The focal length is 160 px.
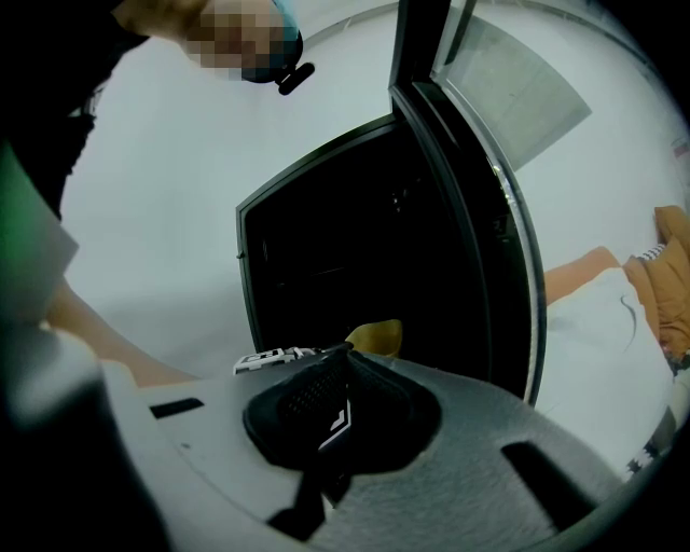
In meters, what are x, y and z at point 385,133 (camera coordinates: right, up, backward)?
(0.051, 0.180, -0.169)

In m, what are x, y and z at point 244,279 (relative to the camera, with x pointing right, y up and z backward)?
(-0.190, -0.014, -0.275)

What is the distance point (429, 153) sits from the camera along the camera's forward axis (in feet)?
0.345

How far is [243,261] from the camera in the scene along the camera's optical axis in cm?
27.8

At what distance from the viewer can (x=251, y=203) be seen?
276mm

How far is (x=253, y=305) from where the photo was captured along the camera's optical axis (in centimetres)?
26.6

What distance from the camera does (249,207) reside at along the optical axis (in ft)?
0.910

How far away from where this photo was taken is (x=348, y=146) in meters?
0.190

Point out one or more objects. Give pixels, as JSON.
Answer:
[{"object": "container", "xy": [377, 337]}]

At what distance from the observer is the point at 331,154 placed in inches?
7.95

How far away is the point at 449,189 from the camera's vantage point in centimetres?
9.9
